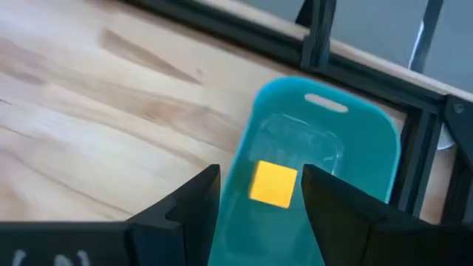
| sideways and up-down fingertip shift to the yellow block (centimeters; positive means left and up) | [-1.3, -4.4] |
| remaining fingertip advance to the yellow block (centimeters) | 5.7 |
